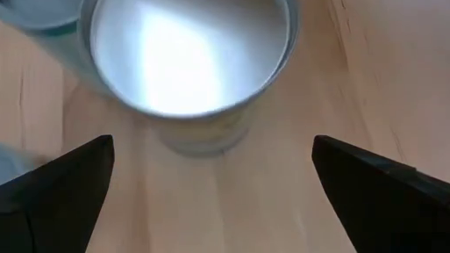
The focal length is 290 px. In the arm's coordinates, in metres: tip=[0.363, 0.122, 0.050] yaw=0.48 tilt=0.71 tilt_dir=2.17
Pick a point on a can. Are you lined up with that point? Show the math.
Can: at (191, 52)
Spot straight below the gripper: (217, 145)
Gap right in the image ≈ -0.006 m
Gap up in the image ≈ 0.021 m
Image right, in the arm's axes = (cos(yaw), sin(yaw)) = (cos(0.48), sin(0.48)) = (0.887, 0.462)
Image up, in the arm's axes = (-sin(yaw), cos(yaw)) = (-0.462, 0.887)
Move = gap right × image right + gap up × image up = -0.006 × (0.887, 0.462) + 0.021 × (-0.462, 0.887) = (-0.015, 0.016) m
New position = tip + move = (0.363, 0.122) + (-0.015, 0.016) = (0.348, 0.138) m
Distance to move = √((-0.015)² + 0.016²) = 0.022 m
Lined up (within 0.02 m)? 0.022 ≥ 0.02, so no
